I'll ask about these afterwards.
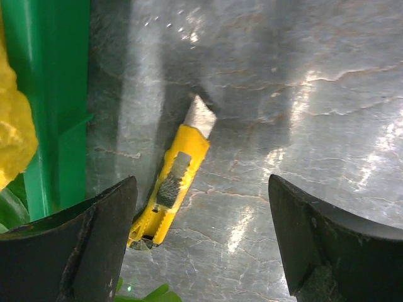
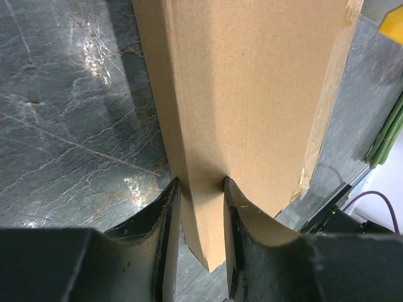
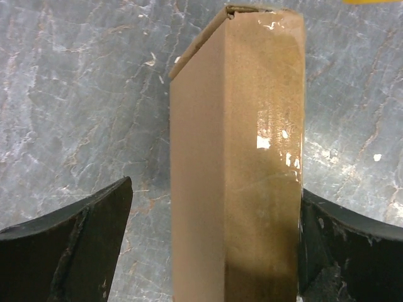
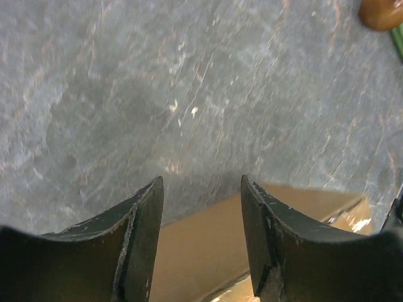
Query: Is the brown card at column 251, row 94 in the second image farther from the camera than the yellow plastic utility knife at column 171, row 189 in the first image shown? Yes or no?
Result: No
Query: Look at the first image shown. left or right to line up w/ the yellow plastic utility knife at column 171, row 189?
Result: Left
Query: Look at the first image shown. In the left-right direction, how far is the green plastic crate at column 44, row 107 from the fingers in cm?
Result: Left 6.2 cm
